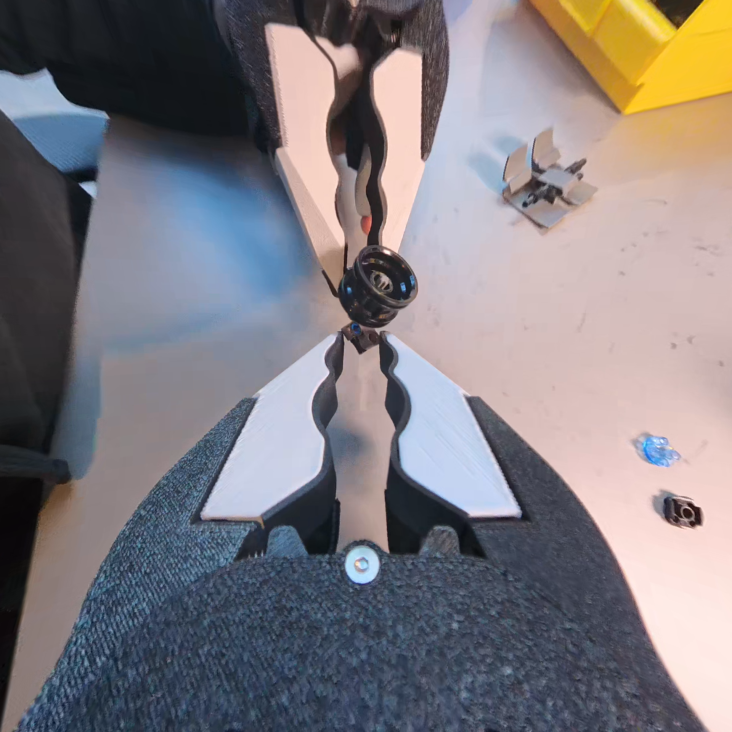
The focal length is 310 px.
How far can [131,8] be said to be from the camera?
19.0 centimetres

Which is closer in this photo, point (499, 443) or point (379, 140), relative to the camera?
point (499, 443)

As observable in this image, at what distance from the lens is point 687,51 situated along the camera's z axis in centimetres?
21.0

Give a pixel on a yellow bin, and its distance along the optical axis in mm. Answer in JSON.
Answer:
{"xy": [653, 51], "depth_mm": 206}

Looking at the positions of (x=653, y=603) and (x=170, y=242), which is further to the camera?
(x=170, y=242)

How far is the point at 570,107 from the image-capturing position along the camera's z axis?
254 mm

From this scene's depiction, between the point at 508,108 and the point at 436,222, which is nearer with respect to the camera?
the point at 436,222

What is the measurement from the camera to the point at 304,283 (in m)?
0.197

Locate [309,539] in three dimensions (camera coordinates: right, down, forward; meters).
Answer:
(-0.028, 0.085, 0.151)

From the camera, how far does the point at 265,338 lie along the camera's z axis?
185 millimetres

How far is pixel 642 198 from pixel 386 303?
238 millimetres

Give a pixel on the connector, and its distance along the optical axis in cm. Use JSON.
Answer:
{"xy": [361, 338], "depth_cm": 14.6}

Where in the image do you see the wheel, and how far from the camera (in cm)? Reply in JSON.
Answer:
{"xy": [376, 289], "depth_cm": 13.4}

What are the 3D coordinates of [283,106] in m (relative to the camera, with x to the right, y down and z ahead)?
(-0.033, -0.103, 0.122)

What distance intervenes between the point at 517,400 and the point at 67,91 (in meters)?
0.392

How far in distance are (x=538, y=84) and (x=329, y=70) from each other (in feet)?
0.804

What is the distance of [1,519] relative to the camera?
14.2cm

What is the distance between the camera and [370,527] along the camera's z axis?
153 millimetres

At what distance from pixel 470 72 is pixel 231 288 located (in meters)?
0.279

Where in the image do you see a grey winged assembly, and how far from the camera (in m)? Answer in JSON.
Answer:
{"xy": [548, 182], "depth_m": 0.210}

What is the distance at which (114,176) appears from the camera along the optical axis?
222mm
